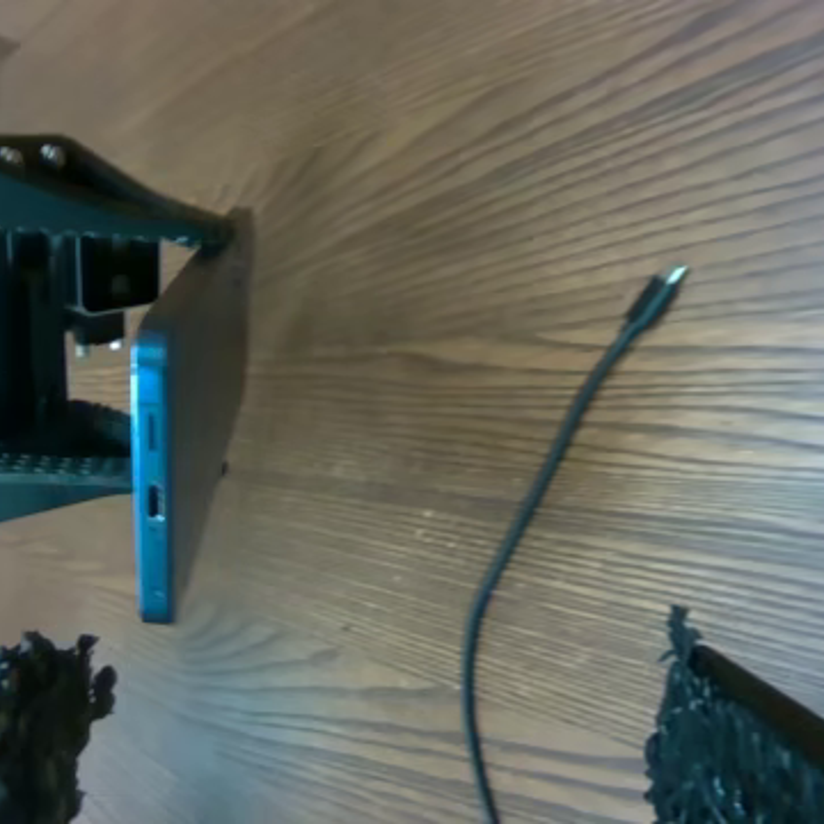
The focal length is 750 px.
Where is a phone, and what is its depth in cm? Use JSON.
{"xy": [191, 344], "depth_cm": 16.7}
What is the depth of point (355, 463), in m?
0.399
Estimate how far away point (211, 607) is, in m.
0.484
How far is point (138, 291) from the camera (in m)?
0.317
